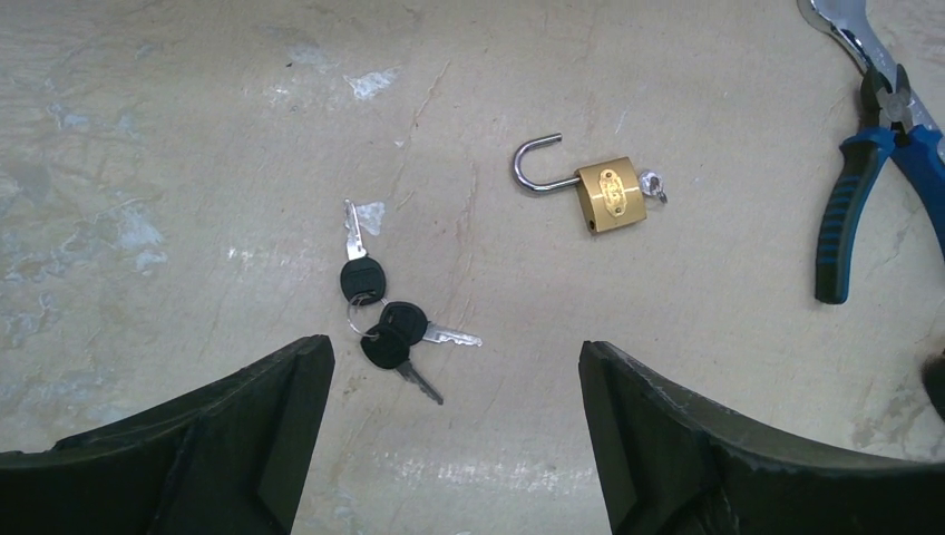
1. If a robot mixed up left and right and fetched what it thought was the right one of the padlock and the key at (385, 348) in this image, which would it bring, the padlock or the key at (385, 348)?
the key
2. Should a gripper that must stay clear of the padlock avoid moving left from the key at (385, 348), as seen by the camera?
no
